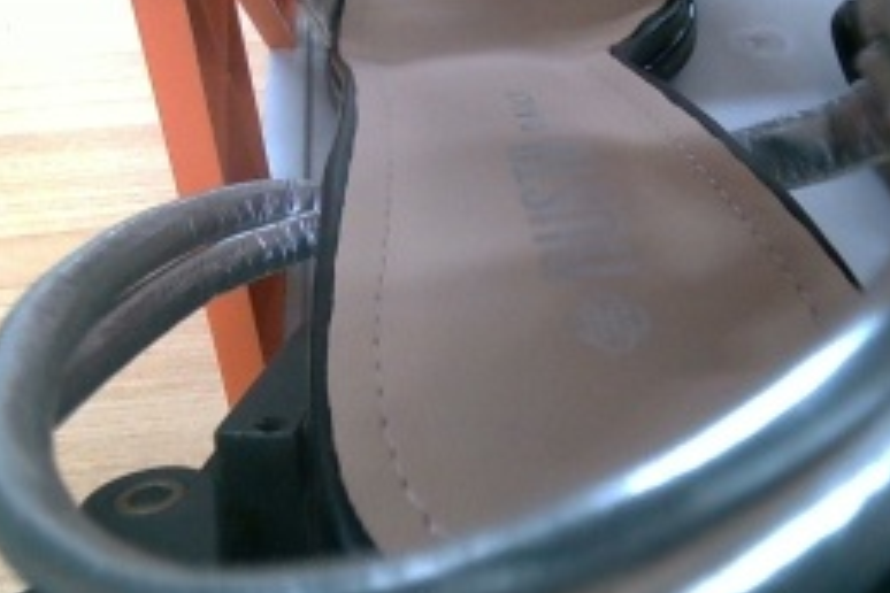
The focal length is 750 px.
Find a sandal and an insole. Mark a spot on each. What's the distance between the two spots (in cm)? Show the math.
Sandal: pixel (522, 280), depth ≈ 8.9 cm
Insole: pixel (588, 280), depth ≈ 8.8 cm
Offset in the image plane ≈ 0.8 cm
Depth offset = 8.9 - 8.8 = 0.1 cm
Distance = √(offset in the image plane² + depth offset²) = √(0.8² + 0.1²) = 0.8 cm
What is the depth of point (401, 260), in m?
0.09
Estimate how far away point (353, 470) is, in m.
0.07
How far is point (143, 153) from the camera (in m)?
0.17
